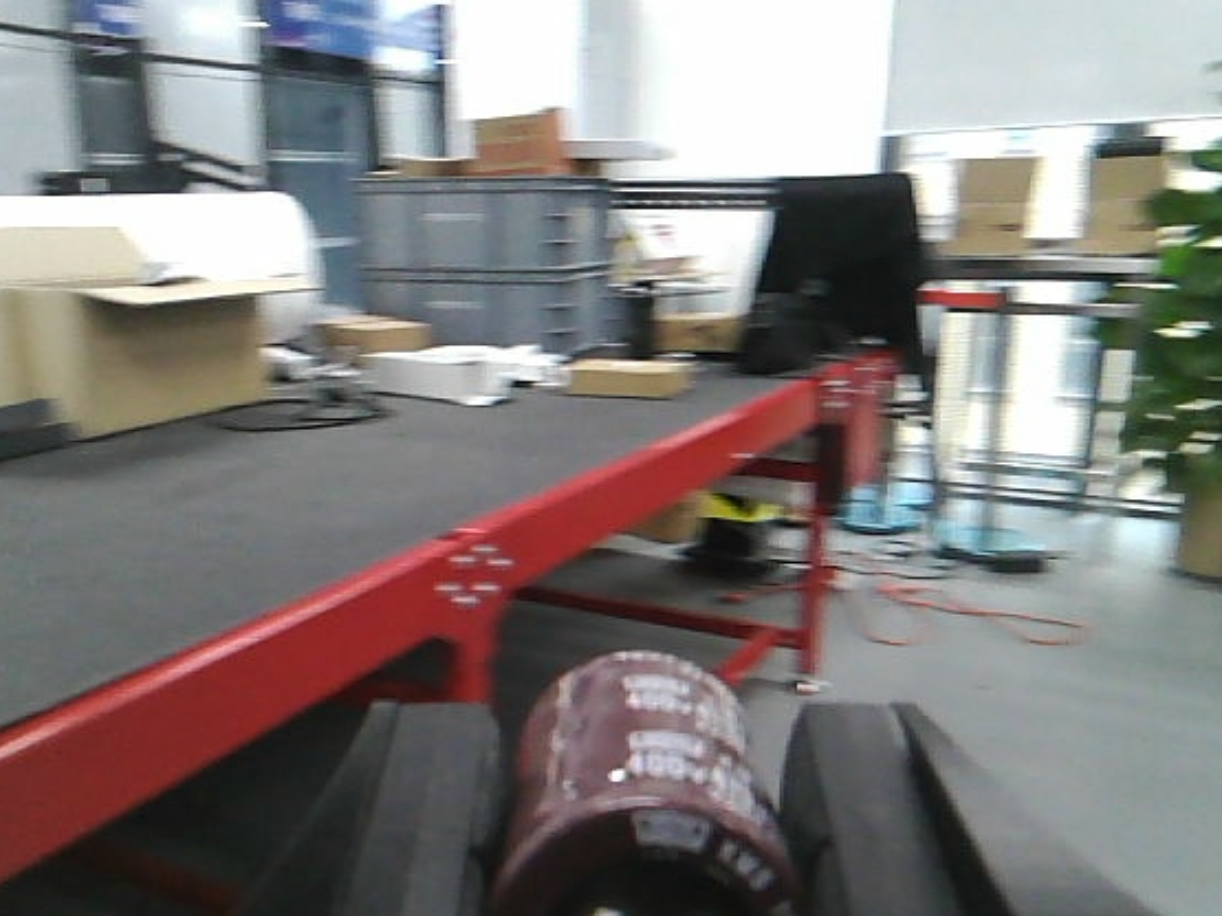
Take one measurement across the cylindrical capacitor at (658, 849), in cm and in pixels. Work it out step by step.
True span: about 2.6 cm
Opposite edges: (503, 849), (787, 849)
Apparent span = 787 - 503 = 284 px
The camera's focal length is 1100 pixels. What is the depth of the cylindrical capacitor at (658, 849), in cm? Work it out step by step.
Distance = focal length * true span / apparent span = 1100 * 2.6 / 284 = 10.1 cm
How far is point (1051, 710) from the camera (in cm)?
233.0
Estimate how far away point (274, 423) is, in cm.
197.1
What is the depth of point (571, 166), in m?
2.675
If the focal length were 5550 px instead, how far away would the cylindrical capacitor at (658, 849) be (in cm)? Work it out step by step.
Distance = focal length * true span / apparent span = 5550 * 2.6 / 284 = 50.8 cm
